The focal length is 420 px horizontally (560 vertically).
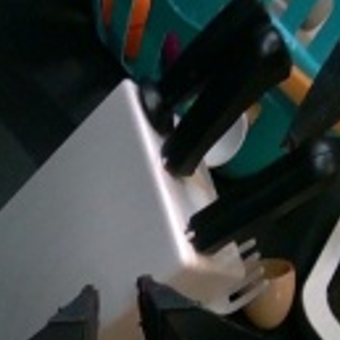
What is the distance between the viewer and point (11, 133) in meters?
0.29

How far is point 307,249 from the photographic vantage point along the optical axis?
35.4 centimetres

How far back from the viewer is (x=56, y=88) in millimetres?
320

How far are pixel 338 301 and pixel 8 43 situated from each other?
28.6 centimetres

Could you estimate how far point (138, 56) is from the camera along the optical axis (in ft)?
1.08

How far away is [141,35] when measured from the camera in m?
0.32

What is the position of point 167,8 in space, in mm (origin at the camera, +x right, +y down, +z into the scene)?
(-3, -75, 273)

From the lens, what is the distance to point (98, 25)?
347mm

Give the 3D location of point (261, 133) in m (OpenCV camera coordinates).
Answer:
(0.061, -0.018, 0.293)

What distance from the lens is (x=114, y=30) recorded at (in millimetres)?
332

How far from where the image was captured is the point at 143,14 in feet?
0.99

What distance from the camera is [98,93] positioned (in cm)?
33.5

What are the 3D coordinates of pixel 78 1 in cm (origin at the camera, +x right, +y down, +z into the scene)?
(-8.1, -11.1, 36.9)
